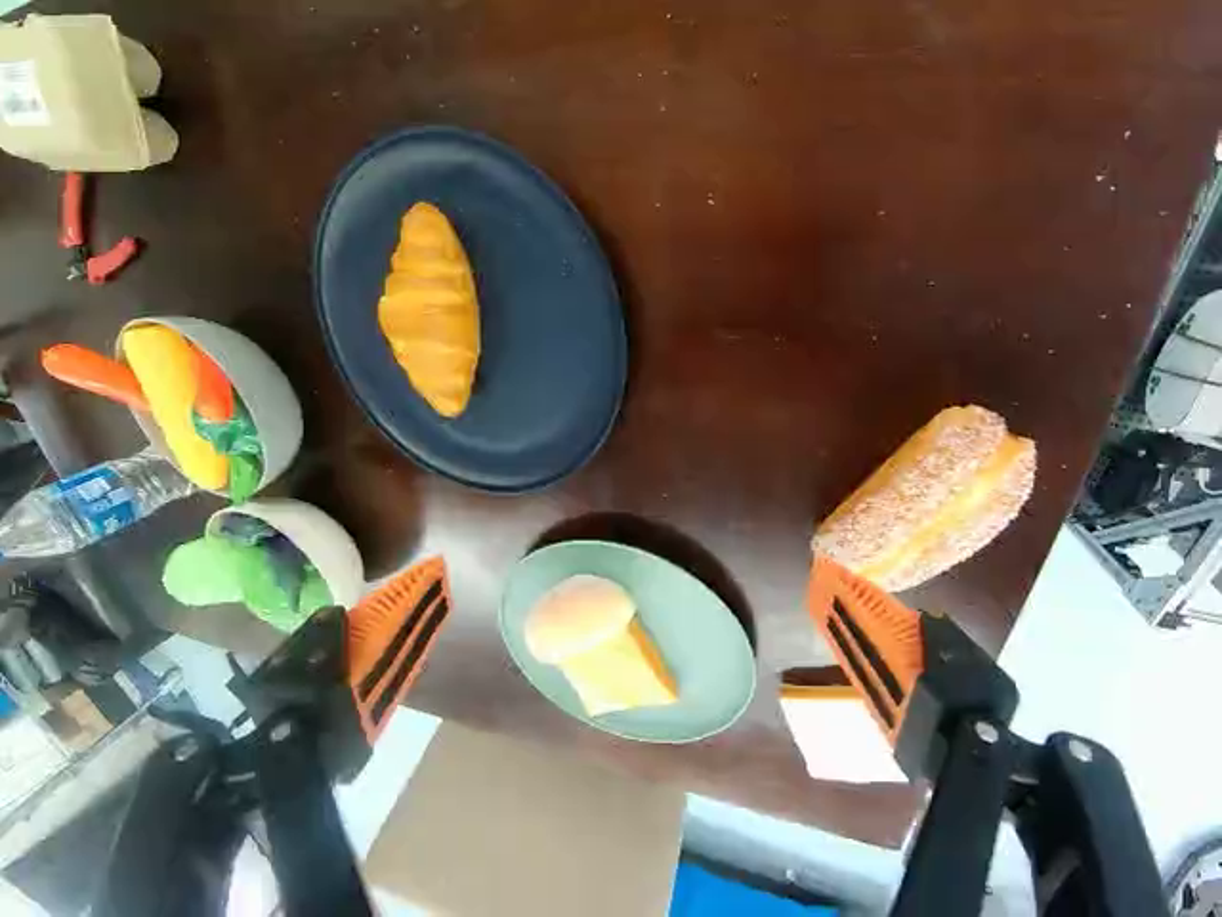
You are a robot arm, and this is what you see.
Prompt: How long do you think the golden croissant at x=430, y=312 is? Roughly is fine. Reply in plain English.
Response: Tip to tip, the golden croissant at x=430, y=312 measures about 13 centimetres.

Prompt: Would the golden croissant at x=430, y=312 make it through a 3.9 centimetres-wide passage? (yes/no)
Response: No.

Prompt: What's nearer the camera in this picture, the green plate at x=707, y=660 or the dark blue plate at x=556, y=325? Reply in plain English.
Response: Of the two, the green plate at x=707, y=660 and the dark blue plate at x=556, y=325, the one nearest the camera is the dark blue plate.

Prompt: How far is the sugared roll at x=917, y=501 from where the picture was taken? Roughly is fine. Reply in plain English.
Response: Relative to the camera, the sugared roll at x=917, y=501 sits at a depth of 25 centimetres.

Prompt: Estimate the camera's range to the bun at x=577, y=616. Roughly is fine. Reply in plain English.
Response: In camera coordinates, the bun at x=577, y=616 has a depth of 37 centimetres.

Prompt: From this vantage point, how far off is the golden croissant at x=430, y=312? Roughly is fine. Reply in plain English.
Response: The distance from the camera to the golden croissant at x=430, y=312 is 30 centimetres.

